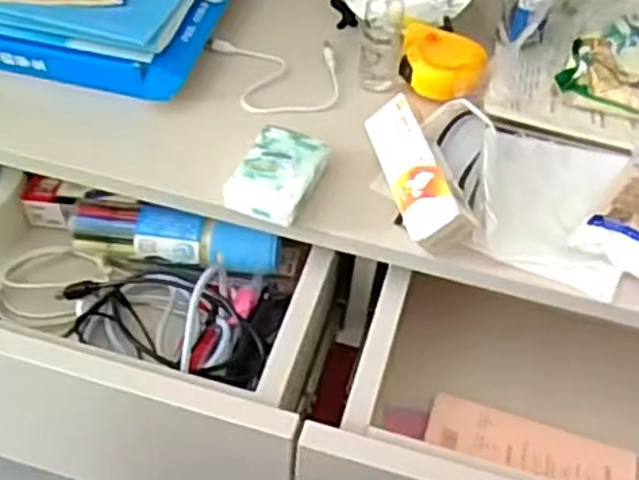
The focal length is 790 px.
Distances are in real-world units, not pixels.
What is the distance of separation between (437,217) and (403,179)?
0.161 feet

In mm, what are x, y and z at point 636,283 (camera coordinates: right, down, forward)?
(229, 31, 564)

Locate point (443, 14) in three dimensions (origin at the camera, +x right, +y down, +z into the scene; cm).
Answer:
(11.5, -20.9, 73.4)

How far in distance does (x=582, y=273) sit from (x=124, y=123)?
0.412 meters

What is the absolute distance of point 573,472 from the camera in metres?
0.607

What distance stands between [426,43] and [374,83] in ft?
0.187

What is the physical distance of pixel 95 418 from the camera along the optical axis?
0.647m

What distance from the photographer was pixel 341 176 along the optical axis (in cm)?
63.7

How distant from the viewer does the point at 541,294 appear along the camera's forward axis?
58.5 cm

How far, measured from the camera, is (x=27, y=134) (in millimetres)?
705

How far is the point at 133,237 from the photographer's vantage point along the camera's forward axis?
68.4cm

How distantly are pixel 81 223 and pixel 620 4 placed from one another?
51.1cm

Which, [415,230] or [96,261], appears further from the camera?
[96,261]

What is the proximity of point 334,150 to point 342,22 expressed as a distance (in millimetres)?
187

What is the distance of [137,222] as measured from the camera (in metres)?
0.693

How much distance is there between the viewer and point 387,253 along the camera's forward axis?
610 millimetres

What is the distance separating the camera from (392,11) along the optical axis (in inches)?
26.27

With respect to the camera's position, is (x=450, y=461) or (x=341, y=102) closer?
(x=450, y=461)

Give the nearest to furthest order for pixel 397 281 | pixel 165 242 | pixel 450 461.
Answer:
1. pixel 450 461
2. pixel 397 281
3. pixel 165 242

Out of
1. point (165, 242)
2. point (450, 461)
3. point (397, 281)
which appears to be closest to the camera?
point (450, 461)

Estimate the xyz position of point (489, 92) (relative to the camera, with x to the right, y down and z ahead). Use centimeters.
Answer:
(14.8, -12.8, 68.6)

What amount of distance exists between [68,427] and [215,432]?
0.142 meters
